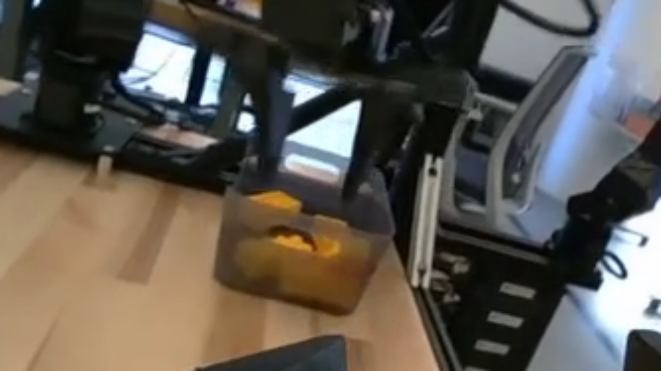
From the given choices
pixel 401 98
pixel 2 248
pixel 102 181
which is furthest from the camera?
pixel 102 181

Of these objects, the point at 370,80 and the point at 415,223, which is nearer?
the point at 370,80

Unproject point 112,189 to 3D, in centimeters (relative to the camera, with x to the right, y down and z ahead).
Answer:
(-20.3, 0.6, 64.8)

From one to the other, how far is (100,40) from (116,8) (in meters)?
0.034

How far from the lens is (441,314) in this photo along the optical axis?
0.773m

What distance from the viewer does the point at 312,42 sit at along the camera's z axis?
0.366 metres

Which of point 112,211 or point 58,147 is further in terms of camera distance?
point 58,147

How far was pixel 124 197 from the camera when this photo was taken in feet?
2.103

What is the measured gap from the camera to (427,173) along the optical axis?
0.709 meters

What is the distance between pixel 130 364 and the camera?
41.4 centimetres

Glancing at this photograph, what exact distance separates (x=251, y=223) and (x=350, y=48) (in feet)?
0.612

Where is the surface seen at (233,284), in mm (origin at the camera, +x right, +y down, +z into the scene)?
(-77, 82, 538)

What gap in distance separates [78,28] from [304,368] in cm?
61.9

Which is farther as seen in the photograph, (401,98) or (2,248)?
(2,248)

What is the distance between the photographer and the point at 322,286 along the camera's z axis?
0.535 metres

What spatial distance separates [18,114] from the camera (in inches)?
27.19

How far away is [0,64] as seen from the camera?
1.950 metres

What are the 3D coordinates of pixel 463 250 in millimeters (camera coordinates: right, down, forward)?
(162, 79, 763)

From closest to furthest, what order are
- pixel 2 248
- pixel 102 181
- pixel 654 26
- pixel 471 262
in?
pixel 2 248
pixel 102 181
pixel 471 262
pixel 654 26

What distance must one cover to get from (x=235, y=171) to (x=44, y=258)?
0.819ft

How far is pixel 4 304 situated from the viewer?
0.438m

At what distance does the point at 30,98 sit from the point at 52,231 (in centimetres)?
24.6

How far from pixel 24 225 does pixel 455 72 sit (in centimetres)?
35.8
